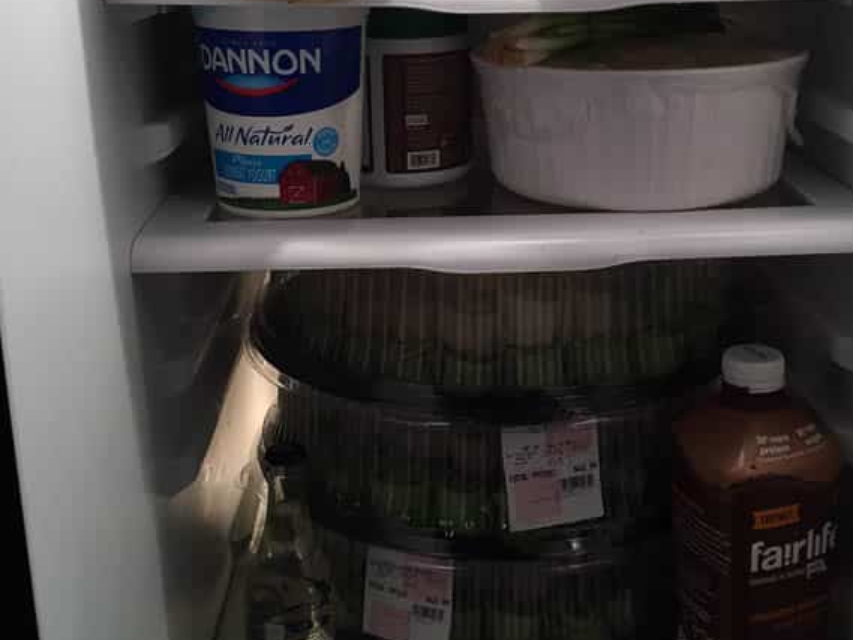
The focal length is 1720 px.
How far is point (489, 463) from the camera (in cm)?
117.8
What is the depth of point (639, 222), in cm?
105.3
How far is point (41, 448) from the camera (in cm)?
87.2
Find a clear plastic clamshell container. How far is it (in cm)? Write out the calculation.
Position in the image: (495, 328)
Edge pixels: (252, 333), (720, 324)
Apparent span = √((720 − 252)² + (333 − 324)²) = 468 px
Real span ≈ 32.0 cm
Distance from the camera = focal length × real span / apparent span = 1720 × 32.0 / 468 = 117.6 cm
